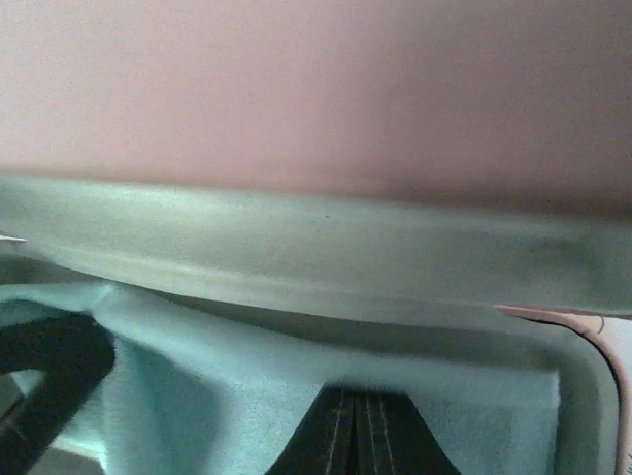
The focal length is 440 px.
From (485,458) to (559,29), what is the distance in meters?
0.09

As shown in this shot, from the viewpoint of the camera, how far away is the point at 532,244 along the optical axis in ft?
0.26

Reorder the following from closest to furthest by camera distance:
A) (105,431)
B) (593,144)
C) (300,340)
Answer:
(593,144), (300,340), (105,431)

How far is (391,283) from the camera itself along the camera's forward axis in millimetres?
88

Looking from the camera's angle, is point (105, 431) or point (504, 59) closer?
point (504, 59)

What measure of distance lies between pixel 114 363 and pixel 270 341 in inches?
1.68

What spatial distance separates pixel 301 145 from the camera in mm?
110

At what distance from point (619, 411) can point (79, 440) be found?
13.9 centimetres

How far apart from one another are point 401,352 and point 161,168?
8.1 centimetres

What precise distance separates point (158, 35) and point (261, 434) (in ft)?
0.37

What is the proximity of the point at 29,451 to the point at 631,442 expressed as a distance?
123 millimetres

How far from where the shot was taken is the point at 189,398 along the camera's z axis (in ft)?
0.39

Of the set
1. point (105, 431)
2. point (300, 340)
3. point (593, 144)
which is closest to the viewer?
point (593, 144)

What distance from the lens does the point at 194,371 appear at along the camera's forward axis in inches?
4.55

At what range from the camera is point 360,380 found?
0.314 feet

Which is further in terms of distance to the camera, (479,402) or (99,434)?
(99,434)

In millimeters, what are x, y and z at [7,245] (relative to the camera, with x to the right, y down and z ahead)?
(-83, 2, 127)

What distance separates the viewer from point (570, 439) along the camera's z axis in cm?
8.2

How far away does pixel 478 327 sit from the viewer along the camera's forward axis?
0.09 meters

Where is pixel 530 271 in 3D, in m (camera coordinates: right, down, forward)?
(0.041, 0.006, 0.081)

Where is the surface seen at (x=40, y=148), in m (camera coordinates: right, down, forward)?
(-0.086, -0.028, 0.147)

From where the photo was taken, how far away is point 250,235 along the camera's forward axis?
0.313ft

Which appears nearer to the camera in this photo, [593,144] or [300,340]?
[593,144]
